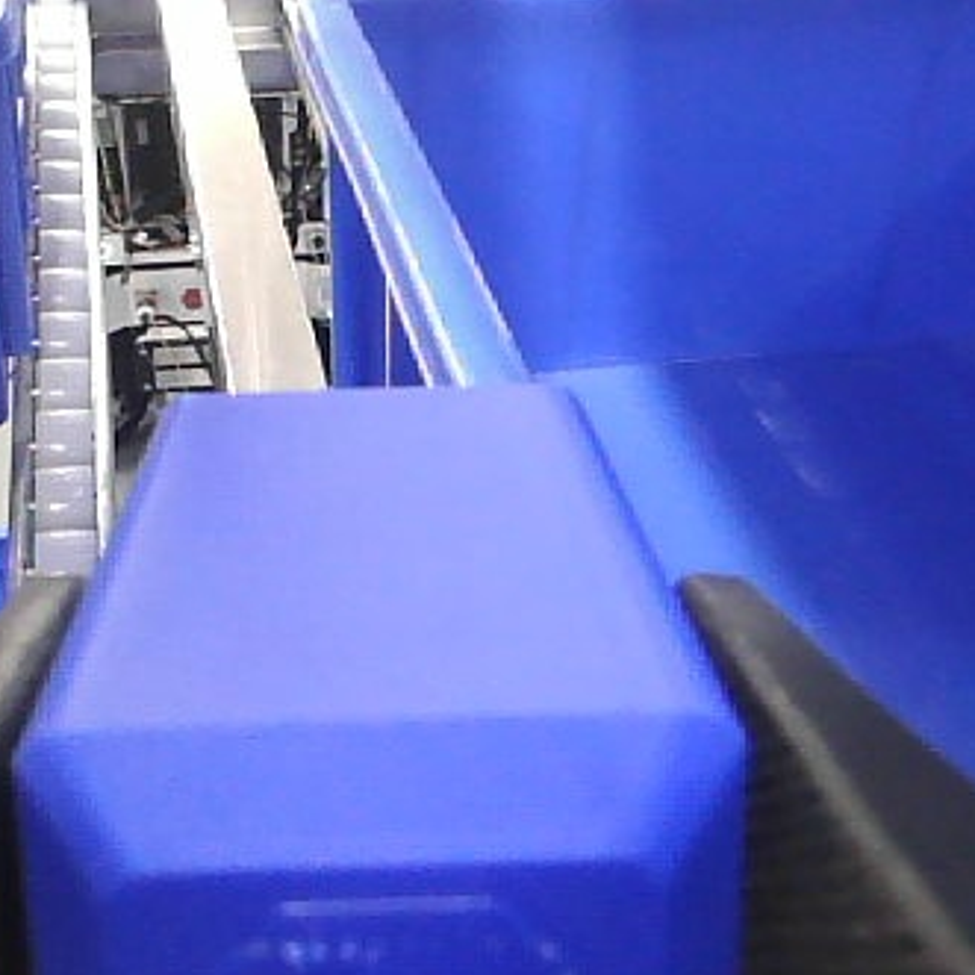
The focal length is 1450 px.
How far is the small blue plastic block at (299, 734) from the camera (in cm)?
8.3
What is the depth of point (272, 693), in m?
0.083
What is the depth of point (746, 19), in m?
0.520
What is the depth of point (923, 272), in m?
0.590
